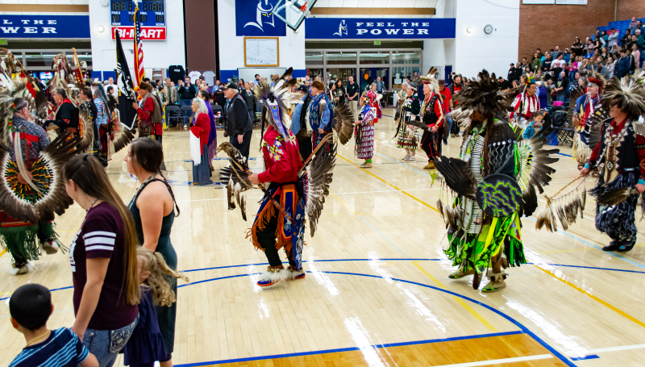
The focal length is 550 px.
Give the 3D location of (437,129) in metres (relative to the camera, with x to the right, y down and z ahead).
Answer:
(1.82, -0.86, 8.76)

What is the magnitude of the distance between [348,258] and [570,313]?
1906mm

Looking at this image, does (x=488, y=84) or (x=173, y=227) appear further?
(x=173, y=227)

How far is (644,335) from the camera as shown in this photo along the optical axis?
344 cm

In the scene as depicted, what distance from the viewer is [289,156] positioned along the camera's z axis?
3.97 meters

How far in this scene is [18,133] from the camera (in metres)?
4.31

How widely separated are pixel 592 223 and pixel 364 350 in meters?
3.96

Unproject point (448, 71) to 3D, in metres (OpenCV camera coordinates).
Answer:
(4.94, -4.38, 21.64)

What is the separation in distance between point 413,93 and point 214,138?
3.80 m

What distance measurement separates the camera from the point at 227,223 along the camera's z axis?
6.25 meters

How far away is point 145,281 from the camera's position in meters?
2.33

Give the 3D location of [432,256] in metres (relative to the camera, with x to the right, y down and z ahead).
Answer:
(1.00, 0.66, 5.03)

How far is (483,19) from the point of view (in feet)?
69.1

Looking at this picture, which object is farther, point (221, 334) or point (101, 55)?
point (101, 55)

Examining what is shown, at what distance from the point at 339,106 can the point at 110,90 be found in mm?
7013

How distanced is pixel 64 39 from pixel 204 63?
16.0ft

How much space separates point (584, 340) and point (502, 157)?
129 cm

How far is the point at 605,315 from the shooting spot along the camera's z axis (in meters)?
3.75

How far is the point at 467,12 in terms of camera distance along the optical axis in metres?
21.0

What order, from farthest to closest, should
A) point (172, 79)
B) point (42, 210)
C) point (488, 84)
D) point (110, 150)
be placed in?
point (172, 79)
point (110, 150)
point (42, 210)
point (488, 84)

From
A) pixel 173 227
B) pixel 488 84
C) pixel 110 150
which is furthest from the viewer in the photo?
pixel 110 150

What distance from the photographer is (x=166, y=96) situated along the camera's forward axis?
15758 mm

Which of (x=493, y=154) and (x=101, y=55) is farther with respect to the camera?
(x=101, y=55)
